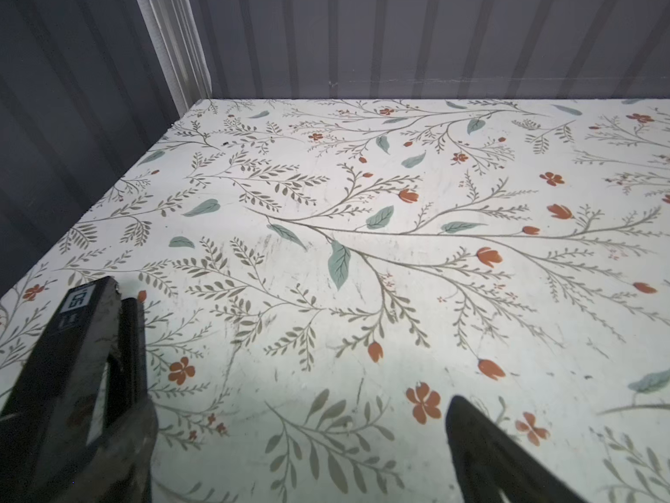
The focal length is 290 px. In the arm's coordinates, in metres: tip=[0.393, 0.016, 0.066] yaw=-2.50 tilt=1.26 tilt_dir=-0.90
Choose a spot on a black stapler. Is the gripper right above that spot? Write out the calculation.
Black stapler: pixel (38, 458)
Going straight down, the gripper lands at: (309, 459)
Gap right in the image ≈ -0.077 m
Gap up in the image ≈ -0.010 m
Image right, in the arm's axes = (cos(yaw), sin(yaw)) = (cos(-2.50), sin(-2.50)) = (-0.801, -0.598)
Image up, in the arm's axes = (-sin(yaw), cos(yaw)) = (0.598, -0.801)
Move = gap right · image right + gap up · image up = -0.077 · (-0.801, -0.598) + (-0.010) · (0.598, -0.801) = (0.056, 0.054) m
New position = tip + move = (0.393, 0.016) + (0.056, 0.054) = (0.449, 0.070) m
Length of the move = √(0.056² + 0.054²) = 0.078 m
Lined up (within 0.02 m)? 0.078 ≥ 0.02, so no
